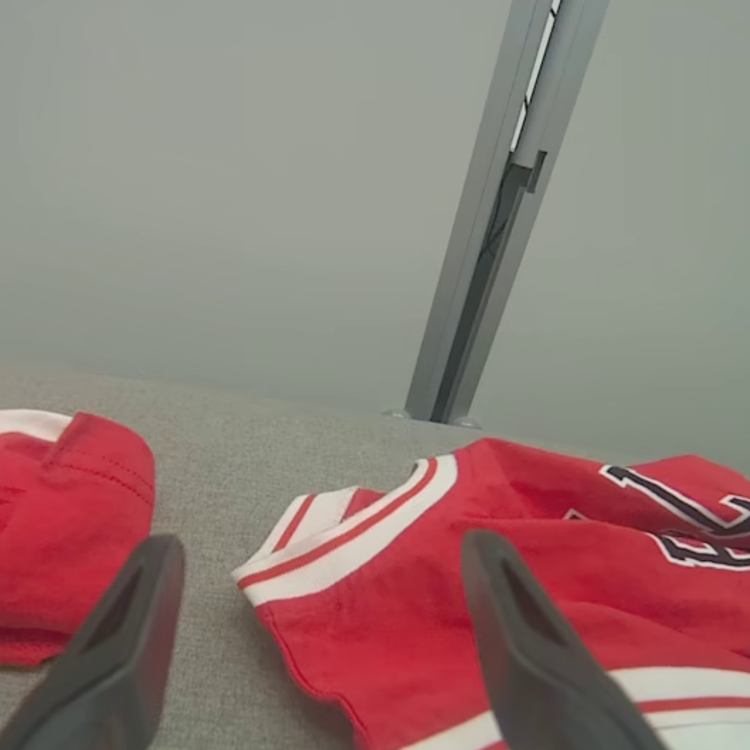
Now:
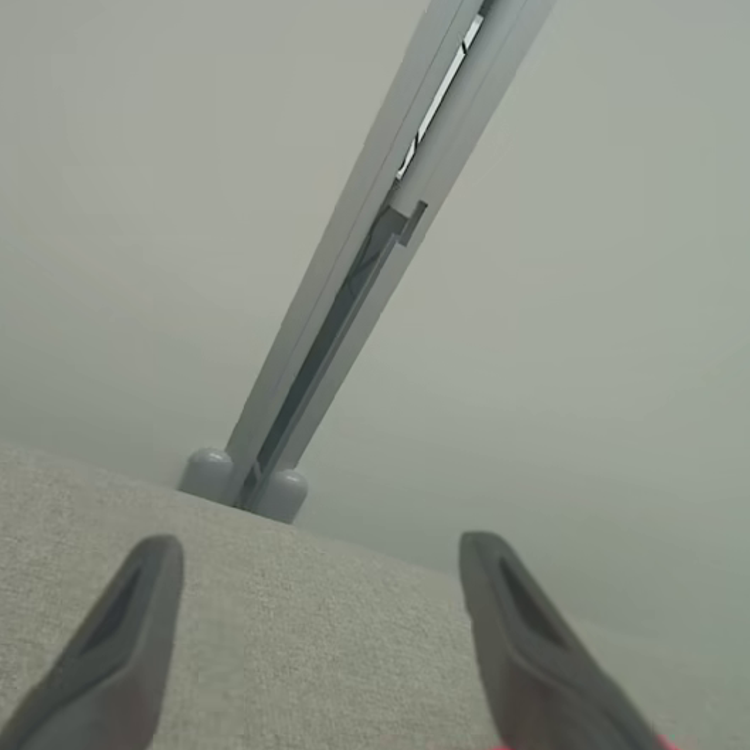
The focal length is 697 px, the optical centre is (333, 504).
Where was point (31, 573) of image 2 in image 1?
[312, 453]
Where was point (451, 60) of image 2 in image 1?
[544, 25]
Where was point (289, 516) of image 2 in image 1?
hidden
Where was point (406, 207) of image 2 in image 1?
[527, 159]
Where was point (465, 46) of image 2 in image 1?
[554, 11]
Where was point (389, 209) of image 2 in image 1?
[512, 166]
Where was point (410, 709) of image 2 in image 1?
hidden
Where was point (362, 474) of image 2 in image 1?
[530, 410]
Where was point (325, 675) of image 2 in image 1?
hidden
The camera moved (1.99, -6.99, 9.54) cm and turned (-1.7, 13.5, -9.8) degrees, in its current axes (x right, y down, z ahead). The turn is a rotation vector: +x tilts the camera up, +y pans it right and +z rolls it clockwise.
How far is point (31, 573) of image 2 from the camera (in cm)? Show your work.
Same point in image 1: (312, 453)
Lens distortion: small
Corrected for the turn = (312, 453) rotated by (1.7, -13.5, 9.8) degrees = (155, 413)
Shift in y = 413 - 573 = -160 px
Pixels from centre = 413 - 504 = -91 px
Depth = (focal length * move down - pixels from centre * move ahead) / shift = (697 * (-6.99) - (-91) * 9.54) / (-160) = (-4872.03 - (-868.14)) / (-160) = -4003.89 / (-160) = 25.0 cm
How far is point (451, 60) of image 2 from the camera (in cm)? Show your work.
Same point in image 1: (544, 25)
Lens distortion: too large to triangulate
Estimated depth ≈ 46.4 cm
